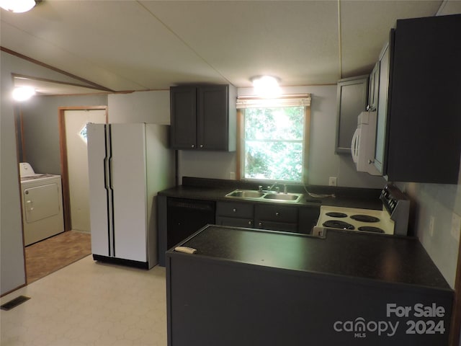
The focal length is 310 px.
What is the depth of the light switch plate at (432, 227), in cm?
162.1
